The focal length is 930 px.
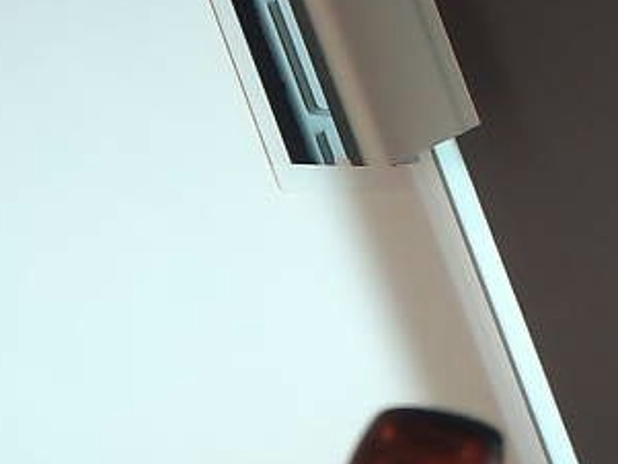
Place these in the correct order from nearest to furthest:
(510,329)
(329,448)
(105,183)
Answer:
(105,183)
(329,448)
(510,329)

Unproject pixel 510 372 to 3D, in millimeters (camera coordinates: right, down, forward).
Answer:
(116, 81, 526)

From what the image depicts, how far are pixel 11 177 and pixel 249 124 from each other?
5.31 inches

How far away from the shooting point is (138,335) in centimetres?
33.3

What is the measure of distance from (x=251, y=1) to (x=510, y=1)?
0.136 m

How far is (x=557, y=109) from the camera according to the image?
488mm

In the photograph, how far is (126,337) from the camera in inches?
12.94

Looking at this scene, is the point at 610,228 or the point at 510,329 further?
the point at 510,329

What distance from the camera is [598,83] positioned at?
474mm

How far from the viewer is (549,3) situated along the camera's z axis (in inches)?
19.20

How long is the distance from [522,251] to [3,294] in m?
0.293

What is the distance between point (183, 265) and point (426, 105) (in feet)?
0.638

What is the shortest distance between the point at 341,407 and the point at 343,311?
49 millimetres

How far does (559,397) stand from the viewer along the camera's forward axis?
497mm

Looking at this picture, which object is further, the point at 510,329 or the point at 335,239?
the point at 510,329

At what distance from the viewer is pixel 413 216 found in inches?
20.17

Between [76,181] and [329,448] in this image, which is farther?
[329,448]

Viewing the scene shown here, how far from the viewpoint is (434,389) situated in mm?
460

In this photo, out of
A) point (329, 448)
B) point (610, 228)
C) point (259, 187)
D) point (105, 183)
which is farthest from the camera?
point (610, 228)

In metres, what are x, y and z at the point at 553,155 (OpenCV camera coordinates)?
(0.129, -0.041, 0.490)

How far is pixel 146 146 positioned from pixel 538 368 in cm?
26.9

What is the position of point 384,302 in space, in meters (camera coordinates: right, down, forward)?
(0.037, 0.035, 0.459)

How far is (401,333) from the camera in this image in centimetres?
45.9
